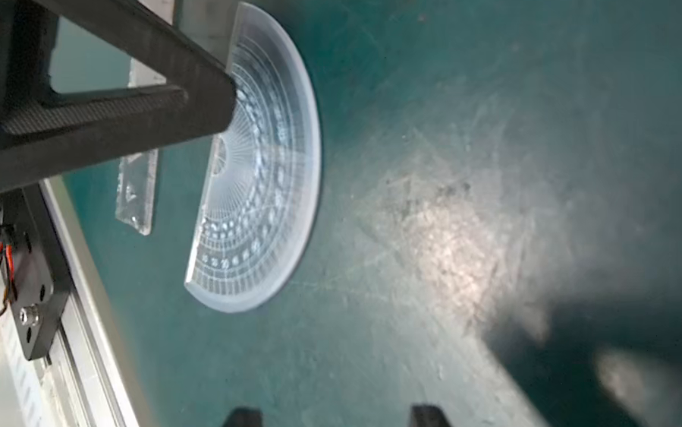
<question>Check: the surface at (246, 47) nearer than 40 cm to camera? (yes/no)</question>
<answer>yes</answer>
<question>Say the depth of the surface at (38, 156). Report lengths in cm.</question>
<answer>11.8 cm</answer>
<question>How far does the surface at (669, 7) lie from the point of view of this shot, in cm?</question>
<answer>9.9 cm</answer>
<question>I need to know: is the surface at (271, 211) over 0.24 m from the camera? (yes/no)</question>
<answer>no</answer>
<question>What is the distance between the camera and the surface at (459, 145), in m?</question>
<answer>0.128 m</answer>
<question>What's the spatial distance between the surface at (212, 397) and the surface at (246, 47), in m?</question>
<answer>0.122 m</answer>
